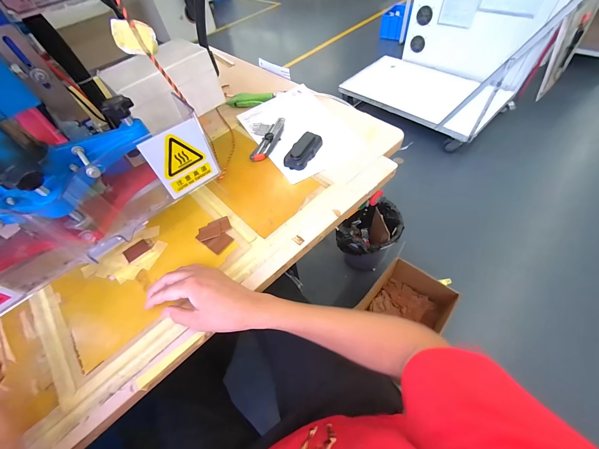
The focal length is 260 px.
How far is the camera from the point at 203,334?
37.6 centimetres

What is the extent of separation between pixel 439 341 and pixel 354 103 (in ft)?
6.770

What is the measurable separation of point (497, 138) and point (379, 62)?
1.066 m

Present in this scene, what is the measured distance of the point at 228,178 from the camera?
54.2cm

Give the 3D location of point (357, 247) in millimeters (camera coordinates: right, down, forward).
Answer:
(229, 91, 1006)

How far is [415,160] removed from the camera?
6.042ft

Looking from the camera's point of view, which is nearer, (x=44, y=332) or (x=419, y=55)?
(x=44, y=332)

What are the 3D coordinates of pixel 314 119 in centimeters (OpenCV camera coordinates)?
(3.9, -26.7, 65.2)

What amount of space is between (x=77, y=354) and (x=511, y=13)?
250.3 cm

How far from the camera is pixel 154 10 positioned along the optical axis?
1.516ft

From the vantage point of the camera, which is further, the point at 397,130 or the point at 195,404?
the point at 195,404

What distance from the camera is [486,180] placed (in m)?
1.905

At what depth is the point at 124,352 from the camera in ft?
1.181

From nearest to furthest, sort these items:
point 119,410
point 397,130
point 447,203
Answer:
point 119,410 → point 397,130 → point 447,203

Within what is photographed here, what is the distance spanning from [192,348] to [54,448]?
0.177 m

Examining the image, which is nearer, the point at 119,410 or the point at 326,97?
the point at 119,410

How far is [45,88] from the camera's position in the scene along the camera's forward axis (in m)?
0.385

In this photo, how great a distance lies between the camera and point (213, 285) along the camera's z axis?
34.1 centimetres

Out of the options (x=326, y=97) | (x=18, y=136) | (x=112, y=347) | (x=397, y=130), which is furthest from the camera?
(x=326, y=97)

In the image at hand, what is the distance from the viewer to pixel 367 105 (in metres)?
1.984

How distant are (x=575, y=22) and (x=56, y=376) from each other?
1.912 metres

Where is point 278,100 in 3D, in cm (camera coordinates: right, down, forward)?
(-5.7, -33.4, 69.1)

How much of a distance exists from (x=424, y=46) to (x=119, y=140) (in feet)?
7.846
